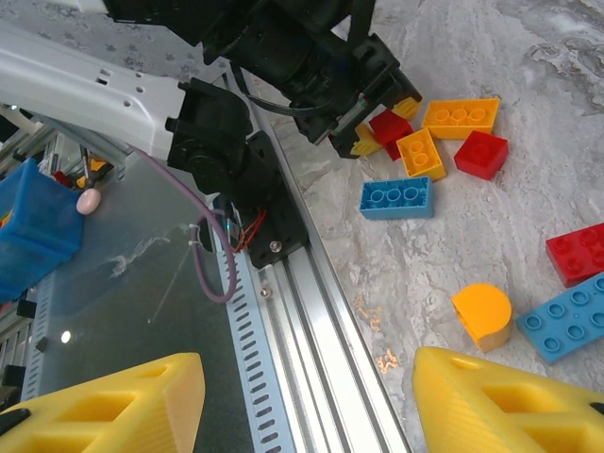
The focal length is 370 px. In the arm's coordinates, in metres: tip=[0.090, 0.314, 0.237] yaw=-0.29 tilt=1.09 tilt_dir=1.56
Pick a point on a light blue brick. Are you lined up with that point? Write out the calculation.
Light blue brick: at (567, 323)
Going straight down, the gripper lands at: (459, 425)
Offset right in the picture ≈ 0.084 m
Offset up in the picture ≈ 0.052 m
Picture right, in the arm's axes = (cos(yaw), sin(yaw)) = (cos(-0.29), sin(-0.29)) = (0.958, -0.286)
Picture up, in the arm's axes = (-sin(yaw), cos(yaw)) = (0.286, 0.958)
Move = offset right * picture right + offset up * picture up = 0.084 * (0.958, -0.286) + 0.052 * (0.286, 0.958) = (0.095, 0.026) m
New position = tip + move = (0.090, 0.314) + (0.095, 0.026) = (0.185, 0.340) m
Length of the move = sqrt(0.095^2 + 0.026^2) = 0.098 m
Lined up (within 0.02 m)? 0.098 >= 0.02, so no
